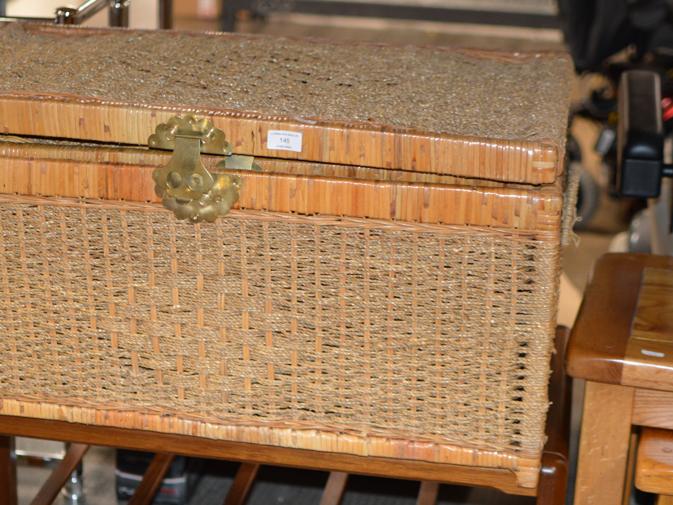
Query: what is distance of the woven wicker lid at (257, 94) to the camera
Report lengths in metres. No need to be exact. Answer in JSON.
Result: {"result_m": 1.8}
Query: what depth is pixel (287, 252) at
Report lengths in metres. No need to be exact. Answer in JSON.
Result: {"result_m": 1.8}
Query: What's the camera depth reading for the wicker storage chest at (248, 263), in metres? No need to be exact. Answer in JSON.
Result: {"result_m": 1.8}
Query: Between pixel (266, 492) and pixel (201, 118), what's closest to the camera? Answer in JSON.
Result: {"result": "pixel (201, 118)"}
Query: please estimate depth for the brass clasp at (191, 172)
Report lengths in metres. No need to be exact. Answer in JSON.
Result: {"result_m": 1.7}
Query: Pixel (438, 135): more than 0.98 m from the lens or not? Answer in JSON.
Result: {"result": true}
